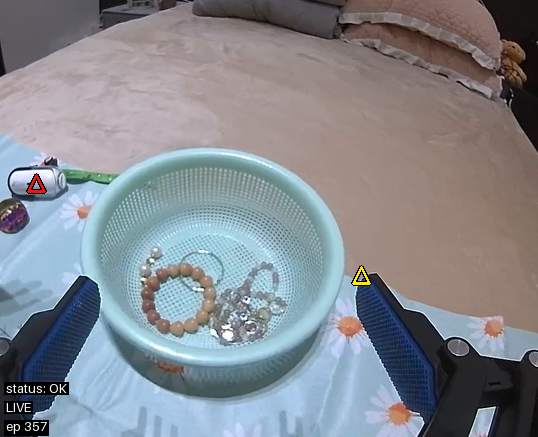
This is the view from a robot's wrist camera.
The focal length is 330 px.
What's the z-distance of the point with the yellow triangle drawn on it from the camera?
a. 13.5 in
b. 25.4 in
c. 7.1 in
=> a
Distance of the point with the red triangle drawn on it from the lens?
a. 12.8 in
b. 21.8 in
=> a
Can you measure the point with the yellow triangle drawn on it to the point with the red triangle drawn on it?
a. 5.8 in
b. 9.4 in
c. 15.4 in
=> c
